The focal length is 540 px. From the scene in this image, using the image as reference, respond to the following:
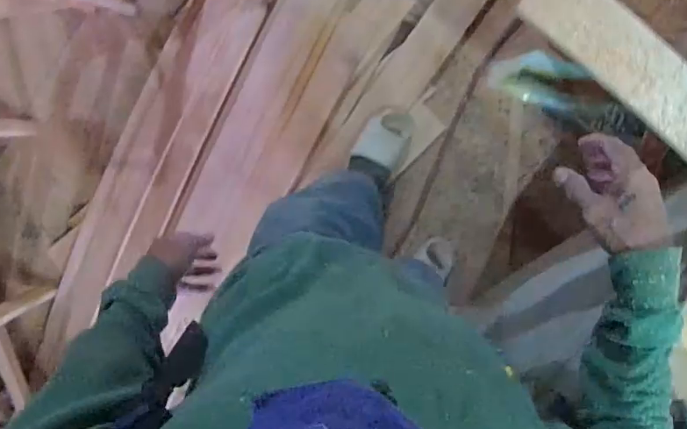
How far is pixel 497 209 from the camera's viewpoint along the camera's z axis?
1316 millimetres

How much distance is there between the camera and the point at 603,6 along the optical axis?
0.51m

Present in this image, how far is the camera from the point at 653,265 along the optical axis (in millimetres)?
394

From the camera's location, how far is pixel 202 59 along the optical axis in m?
1.26

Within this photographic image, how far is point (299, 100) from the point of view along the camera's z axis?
1242 mm

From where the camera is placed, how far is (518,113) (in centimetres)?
128.5

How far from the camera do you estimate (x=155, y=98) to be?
1304mm

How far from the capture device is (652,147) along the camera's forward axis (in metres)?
0.82

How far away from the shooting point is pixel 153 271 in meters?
0.59
